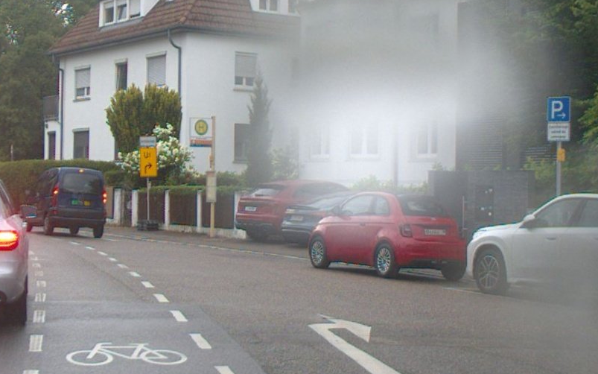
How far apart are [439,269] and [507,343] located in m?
11.5

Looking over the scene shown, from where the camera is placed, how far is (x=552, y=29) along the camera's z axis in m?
24.6

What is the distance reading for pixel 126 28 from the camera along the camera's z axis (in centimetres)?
5258

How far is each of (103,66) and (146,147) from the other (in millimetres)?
17505

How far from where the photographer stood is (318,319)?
12.2m

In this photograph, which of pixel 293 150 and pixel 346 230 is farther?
pixel 293 150

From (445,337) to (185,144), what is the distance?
1202 inches

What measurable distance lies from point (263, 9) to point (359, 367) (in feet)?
142

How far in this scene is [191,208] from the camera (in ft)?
123

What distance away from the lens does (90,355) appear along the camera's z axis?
9385mm

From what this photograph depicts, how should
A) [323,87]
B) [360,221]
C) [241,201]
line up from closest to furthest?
[360,221] < [241,201] < [323,87]

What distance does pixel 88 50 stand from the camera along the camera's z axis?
56.7 metres

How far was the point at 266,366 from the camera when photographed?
8897mm

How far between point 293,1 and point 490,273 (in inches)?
1377

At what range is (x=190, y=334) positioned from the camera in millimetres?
10629

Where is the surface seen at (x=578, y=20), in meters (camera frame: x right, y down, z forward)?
(5.59, -3.19, 24.32)

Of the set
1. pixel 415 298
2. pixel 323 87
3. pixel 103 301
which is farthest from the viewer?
pixel 323 87

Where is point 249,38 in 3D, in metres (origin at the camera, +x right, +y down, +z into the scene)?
(-2.13, -6.04, 51.06)

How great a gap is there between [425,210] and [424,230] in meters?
0.38

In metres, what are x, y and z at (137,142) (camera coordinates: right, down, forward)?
(-5.68, -1.48, 42.00)

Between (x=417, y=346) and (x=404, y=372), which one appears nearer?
(x=404, y=372)

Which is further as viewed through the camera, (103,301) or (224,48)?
(224,48)

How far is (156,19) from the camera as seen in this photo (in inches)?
1998
